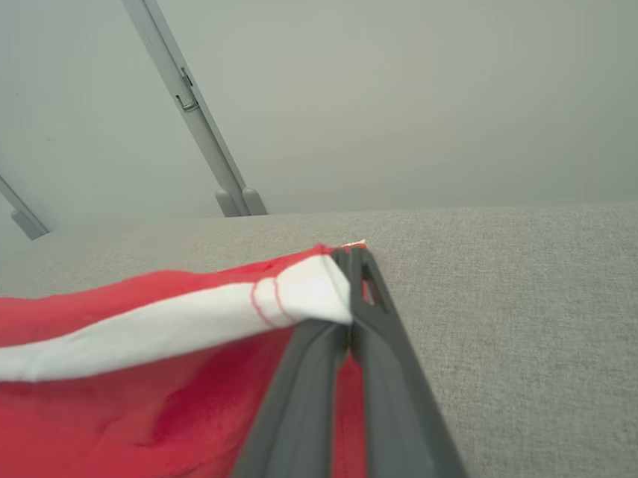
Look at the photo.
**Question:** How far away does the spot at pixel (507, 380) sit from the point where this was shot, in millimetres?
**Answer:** 176

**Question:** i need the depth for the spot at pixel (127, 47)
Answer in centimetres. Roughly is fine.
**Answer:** 65

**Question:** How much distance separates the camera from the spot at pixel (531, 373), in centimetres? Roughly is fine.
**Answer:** 18

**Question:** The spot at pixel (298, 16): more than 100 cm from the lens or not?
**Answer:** No

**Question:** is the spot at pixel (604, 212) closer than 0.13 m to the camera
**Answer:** No

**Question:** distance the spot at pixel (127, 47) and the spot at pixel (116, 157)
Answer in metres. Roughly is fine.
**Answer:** 0.30

